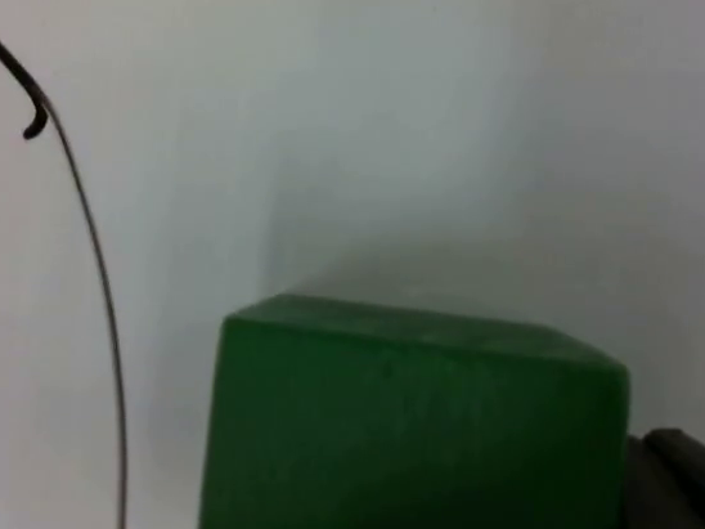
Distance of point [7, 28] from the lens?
6.0 inches.
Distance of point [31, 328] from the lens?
6.0 inches.
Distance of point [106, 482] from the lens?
5.9 inches.
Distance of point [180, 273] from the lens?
5.9 inches.
